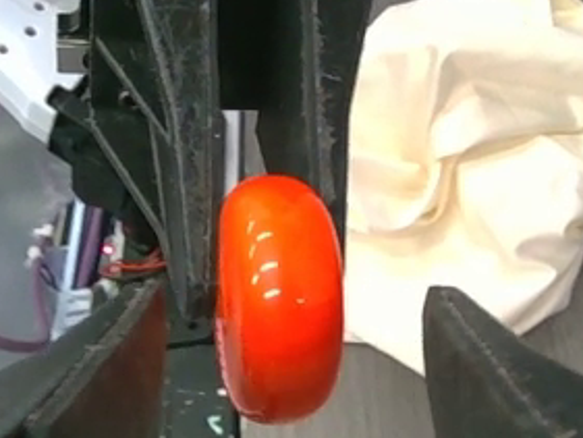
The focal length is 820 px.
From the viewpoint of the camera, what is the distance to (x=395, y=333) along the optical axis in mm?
456

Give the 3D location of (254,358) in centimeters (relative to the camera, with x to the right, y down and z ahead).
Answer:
(-0.7, 2.4, 14.5)

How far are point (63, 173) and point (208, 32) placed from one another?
0.491 m

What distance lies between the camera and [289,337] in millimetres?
142

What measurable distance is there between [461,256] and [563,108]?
0.356 ft

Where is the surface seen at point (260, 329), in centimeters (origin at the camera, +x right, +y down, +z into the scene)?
(-0.5, 1.9, 14.4)

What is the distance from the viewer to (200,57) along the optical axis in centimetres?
16.9

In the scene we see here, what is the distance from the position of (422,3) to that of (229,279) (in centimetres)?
40.9

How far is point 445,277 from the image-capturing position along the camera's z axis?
0.464 metres

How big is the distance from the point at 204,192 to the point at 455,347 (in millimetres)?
70

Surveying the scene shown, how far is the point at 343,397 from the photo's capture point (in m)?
0.469

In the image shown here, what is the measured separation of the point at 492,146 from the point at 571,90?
58 mm

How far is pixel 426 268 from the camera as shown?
47.1cm

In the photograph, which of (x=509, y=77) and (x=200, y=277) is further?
(x=509, y=77)

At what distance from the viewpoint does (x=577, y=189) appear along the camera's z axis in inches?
17.42

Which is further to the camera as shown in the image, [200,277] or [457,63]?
[457,63]

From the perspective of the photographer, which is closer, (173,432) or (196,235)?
(196,235)

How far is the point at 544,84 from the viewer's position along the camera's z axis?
468 millimetres

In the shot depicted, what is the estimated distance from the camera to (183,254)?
17.2 cm

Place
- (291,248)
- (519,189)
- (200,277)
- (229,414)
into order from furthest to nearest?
1. (229,414)
2. (519,189)
3. (200,277)
4. (291,248)

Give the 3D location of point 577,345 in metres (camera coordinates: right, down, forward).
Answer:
(0.159, 0.070, 0.450)

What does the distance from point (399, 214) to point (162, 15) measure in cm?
31.2

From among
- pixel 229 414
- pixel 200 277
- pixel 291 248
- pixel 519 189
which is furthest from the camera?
pixel 229 414
